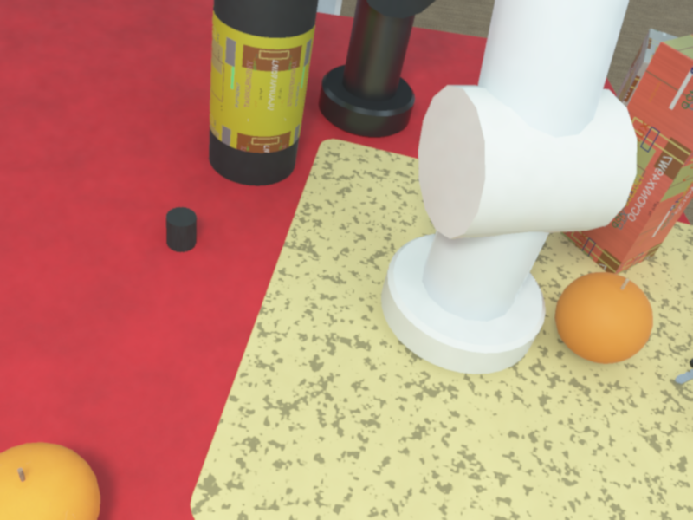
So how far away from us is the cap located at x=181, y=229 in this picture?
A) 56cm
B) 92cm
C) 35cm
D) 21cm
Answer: A) 56cm
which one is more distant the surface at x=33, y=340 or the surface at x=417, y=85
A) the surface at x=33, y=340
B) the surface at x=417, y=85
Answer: B) the surface at x=417, y=85
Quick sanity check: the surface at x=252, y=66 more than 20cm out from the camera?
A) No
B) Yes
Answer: B) Yes
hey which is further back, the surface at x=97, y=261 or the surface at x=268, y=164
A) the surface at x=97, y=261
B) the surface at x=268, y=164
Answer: B) the surface at x=268, y=164
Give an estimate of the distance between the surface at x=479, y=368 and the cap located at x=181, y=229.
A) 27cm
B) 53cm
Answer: A) 27cm
